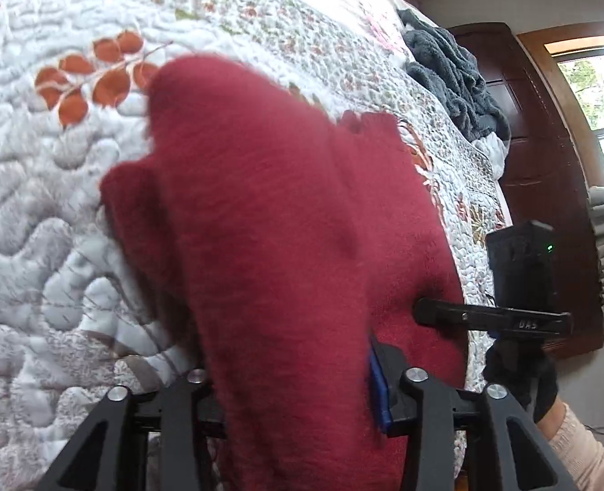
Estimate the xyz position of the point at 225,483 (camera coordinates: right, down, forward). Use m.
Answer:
(-0.038, 0.115, 0.094)

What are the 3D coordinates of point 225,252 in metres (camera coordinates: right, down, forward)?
(-0.017, 0.002, 0.062)

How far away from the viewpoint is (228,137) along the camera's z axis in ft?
0.212

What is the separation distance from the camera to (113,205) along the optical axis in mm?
88

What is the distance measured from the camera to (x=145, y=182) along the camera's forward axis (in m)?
0.088

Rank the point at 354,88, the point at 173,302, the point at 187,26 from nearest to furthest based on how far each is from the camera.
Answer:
the point at 173,302, the point at 187,26, the point at 354,88

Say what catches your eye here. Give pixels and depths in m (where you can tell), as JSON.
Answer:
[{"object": "grey fleecy garment", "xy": [450, 69], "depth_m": 0.640}, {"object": "white quilt", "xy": [25, 196]}, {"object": "dark red knitted sweater", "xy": [287, 224]}, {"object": "dark wooden door", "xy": [527, 133], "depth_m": 0.872}]

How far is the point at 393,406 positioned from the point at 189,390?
0.058 meters

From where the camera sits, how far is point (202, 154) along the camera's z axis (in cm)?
6.3

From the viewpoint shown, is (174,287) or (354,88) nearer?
(174,287)

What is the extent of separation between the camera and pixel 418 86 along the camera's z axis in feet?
1.490

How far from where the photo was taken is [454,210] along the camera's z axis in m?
0.464

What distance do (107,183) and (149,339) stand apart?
0.065m

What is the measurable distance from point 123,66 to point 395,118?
0.247 meters

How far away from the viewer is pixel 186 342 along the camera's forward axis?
11.0 centimetres

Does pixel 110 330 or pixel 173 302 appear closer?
pixel 110 330

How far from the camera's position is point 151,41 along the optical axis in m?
0.121

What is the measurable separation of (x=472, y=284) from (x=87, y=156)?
0.546 m
